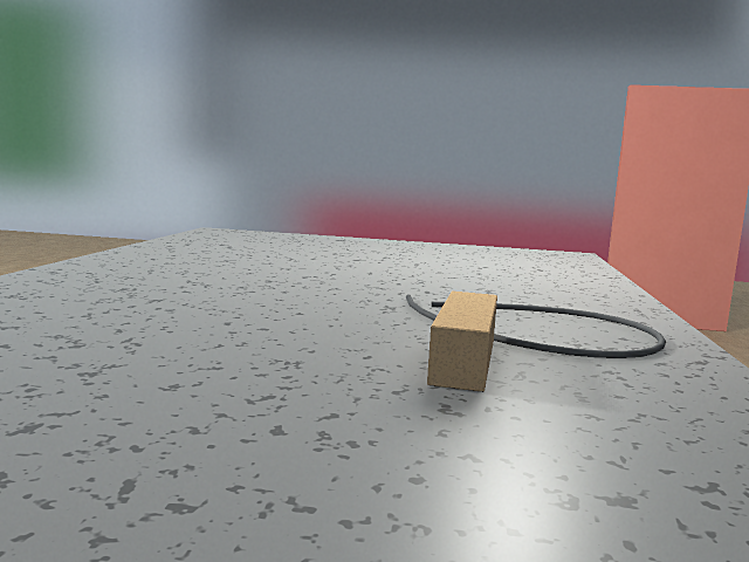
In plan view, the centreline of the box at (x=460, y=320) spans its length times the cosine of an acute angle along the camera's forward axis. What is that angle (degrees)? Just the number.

12

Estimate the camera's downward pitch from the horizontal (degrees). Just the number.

11

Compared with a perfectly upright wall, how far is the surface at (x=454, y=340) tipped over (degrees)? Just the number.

0

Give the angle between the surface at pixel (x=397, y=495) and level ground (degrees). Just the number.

0

